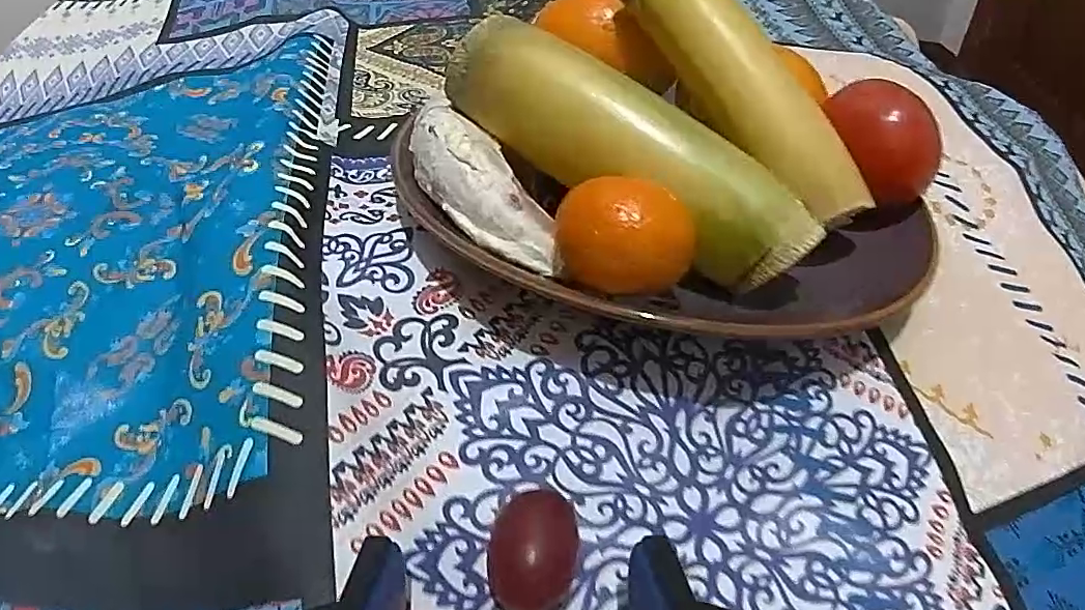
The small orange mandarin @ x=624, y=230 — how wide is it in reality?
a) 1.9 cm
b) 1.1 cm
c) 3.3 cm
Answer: c) 3.3 cm
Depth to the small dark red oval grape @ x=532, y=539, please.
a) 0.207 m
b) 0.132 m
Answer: b) 0.132 m
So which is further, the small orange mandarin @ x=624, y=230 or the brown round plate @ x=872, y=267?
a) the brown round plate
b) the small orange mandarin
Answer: a) the brown round plate
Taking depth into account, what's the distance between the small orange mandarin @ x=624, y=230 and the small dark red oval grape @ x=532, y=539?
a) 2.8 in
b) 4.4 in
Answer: a) 2.8 in
